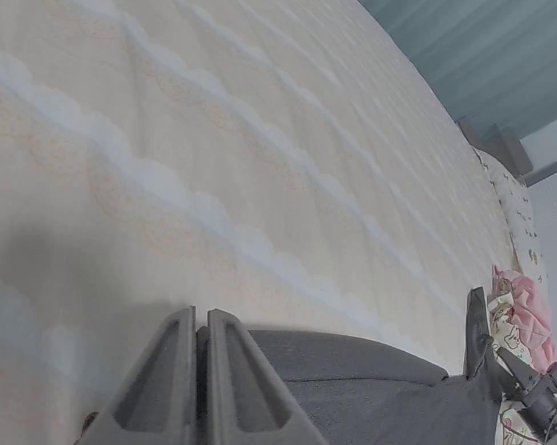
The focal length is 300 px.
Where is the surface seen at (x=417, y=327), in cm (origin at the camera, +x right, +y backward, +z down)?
(12.4, -26.2, 9.4)

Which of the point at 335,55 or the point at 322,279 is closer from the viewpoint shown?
the point at 322,279

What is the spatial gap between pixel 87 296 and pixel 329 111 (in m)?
0.250

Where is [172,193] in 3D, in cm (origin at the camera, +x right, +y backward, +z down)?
(-4.6, -12.4, -1.2)

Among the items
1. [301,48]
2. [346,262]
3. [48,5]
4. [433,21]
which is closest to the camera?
[48,5]

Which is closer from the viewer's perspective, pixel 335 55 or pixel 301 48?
pixel 301 48

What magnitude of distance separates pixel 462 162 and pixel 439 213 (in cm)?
57.2

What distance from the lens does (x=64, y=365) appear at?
0.076m

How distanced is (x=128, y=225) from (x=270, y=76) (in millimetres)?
169

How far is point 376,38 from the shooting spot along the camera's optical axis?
2.310ft

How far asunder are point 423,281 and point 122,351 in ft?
0.944

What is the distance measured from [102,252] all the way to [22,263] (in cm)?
2.8

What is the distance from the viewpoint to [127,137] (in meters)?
0.114

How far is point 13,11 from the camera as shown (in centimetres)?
8.2

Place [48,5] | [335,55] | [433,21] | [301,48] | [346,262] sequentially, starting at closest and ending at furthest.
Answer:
[48,5], [346,262], [301,48], [335,55], [433,21]

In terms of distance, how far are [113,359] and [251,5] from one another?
1.035 ft

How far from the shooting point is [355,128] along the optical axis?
11.89 inches

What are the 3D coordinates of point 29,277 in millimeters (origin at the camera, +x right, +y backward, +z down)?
(-77, -74, 22)

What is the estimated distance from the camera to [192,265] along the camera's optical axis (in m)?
0.122

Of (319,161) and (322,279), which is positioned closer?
(322,279)

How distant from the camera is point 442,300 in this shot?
0.332 metres

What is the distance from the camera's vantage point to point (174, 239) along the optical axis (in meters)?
0.119

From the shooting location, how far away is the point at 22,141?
8.0cm
